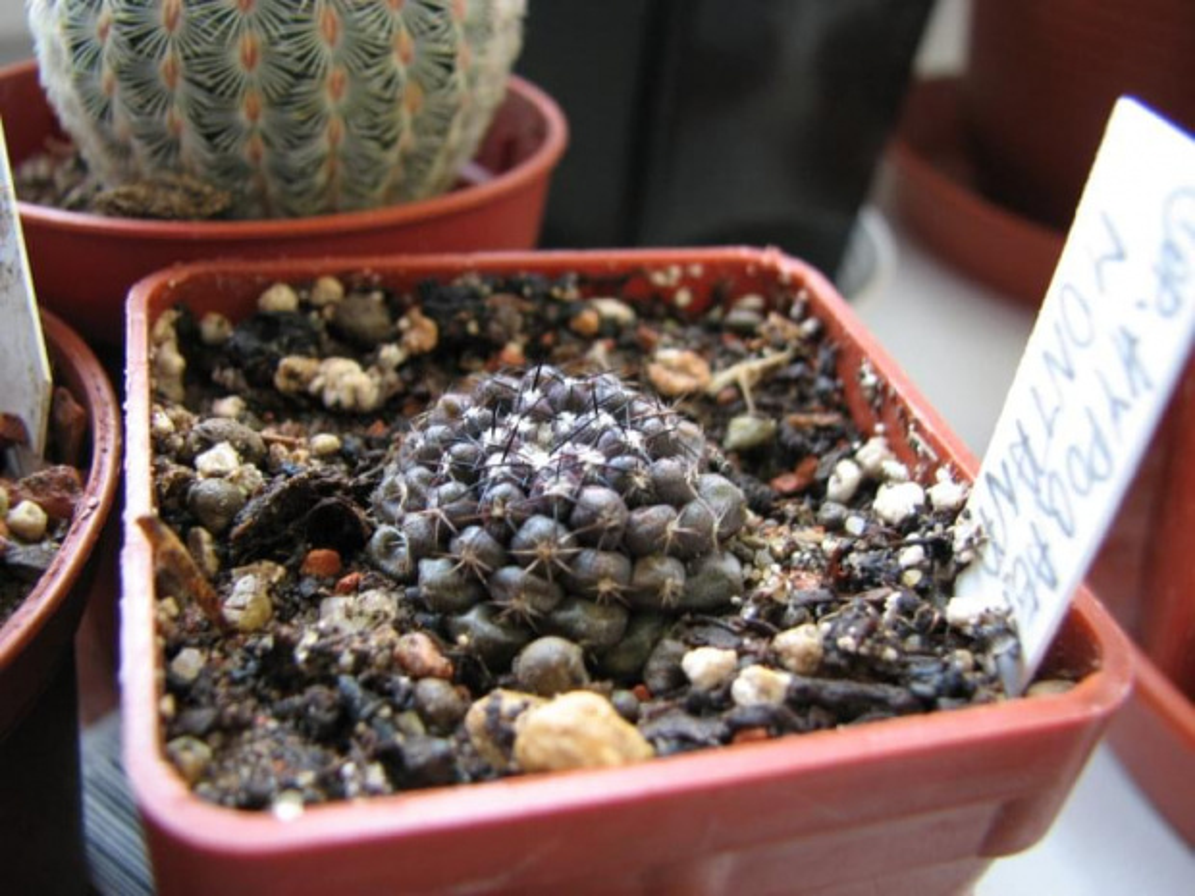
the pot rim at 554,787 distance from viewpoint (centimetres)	9.7
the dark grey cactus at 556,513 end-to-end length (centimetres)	2.5
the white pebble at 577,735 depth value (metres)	0.103
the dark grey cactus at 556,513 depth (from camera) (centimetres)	11.4
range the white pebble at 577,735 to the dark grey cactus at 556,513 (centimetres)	1.7
